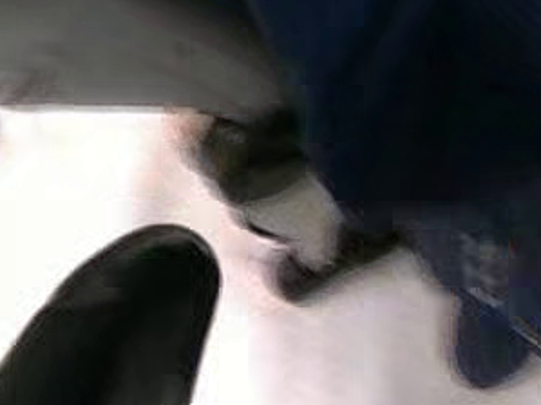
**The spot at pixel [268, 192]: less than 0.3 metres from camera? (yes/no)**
No

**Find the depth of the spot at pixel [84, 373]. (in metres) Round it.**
0.07 metres

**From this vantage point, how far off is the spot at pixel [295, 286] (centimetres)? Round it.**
59 centimetres

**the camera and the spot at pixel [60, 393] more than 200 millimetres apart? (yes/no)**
No

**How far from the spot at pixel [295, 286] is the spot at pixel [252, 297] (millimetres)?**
128 millimetres

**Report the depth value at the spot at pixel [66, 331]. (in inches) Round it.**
3 inches

